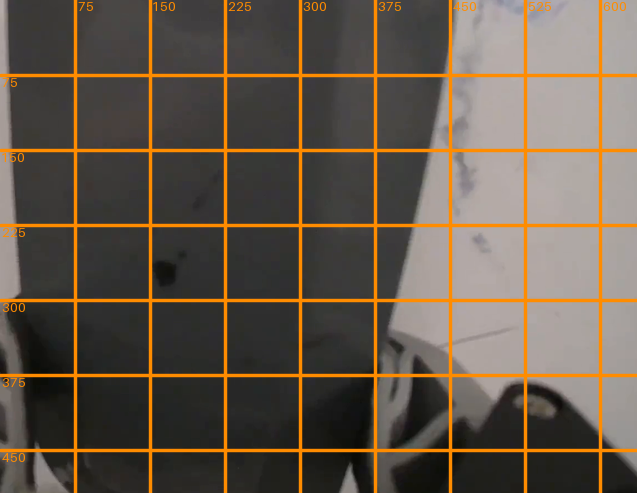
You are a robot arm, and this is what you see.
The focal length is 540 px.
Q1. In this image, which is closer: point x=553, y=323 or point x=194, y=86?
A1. Point x=194, y=86

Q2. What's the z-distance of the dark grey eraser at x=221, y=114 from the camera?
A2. Approximately 6.9 cm

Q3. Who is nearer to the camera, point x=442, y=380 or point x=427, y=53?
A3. Point x=427, y=53

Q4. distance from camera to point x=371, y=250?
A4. Approximately 8.0 cm

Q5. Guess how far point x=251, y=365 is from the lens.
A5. Approximately 8.8 cm

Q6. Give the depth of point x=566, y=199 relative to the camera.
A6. Approximately 9.9 cm

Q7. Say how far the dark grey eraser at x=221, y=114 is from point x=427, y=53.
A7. Approximately 2.7 cm

